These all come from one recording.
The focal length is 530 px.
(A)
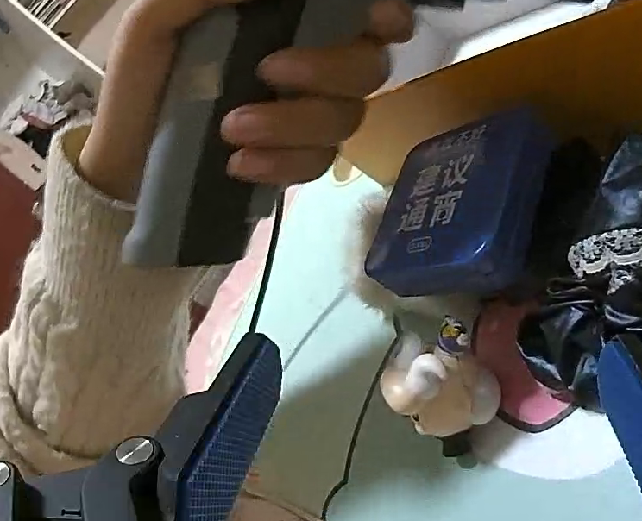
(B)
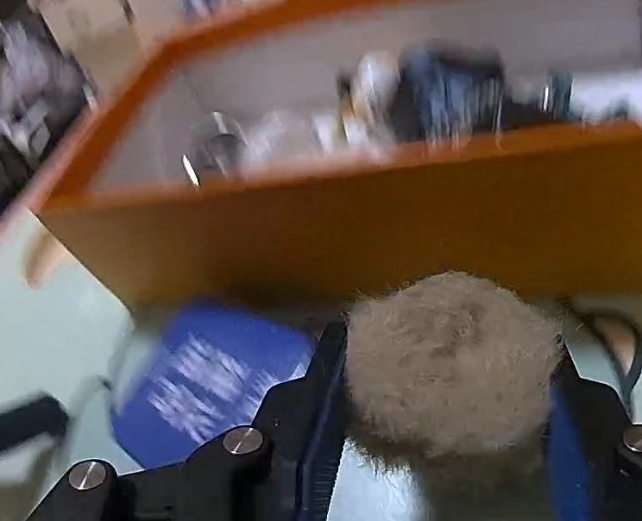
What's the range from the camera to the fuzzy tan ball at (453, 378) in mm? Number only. 108
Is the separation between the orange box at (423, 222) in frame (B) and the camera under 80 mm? no
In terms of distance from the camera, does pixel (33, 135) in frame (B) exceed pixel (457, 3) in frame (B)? yes
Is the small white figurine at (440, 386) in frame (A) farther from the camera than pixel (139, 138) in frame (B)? no
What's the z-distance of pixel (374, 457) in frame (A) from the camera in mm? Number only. 210
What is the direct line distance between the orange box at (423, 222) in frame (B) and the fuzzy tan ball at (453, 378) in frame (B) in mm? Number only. 47
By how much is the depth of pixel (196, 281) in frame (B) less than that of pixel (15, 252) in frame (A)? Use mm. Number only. 1351
